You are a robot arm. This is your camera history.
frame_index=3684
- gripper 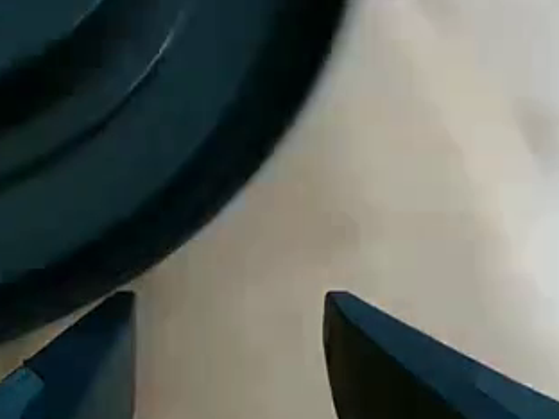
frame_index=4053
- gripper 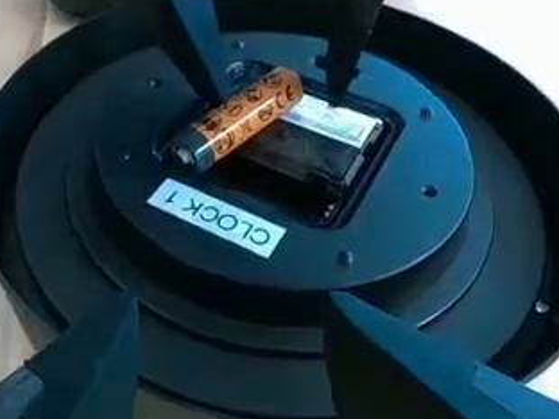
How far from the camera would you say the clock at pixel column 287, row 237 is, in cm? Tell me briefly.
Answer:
The clock at pixel column 287, row 237 sits about 16.8 cm away.
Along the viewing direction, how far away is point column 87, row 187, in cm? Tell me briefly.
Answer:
18.3 cm or so.
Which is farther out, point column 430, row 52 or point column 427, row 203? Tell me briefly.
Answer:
Point column 430, row 52.
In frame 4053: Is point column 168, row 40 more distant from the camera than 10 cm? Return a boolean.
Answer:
True
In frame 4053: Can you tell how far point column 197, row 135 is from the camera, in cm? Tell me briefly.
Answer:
Looks like 18.0 cm.
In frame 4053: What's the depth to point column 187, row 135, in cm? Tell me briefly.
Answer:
18.0 cm.
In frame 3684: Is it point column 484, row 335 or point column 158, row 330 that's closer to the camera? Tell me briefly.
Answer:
That would be point column 158, row 330.
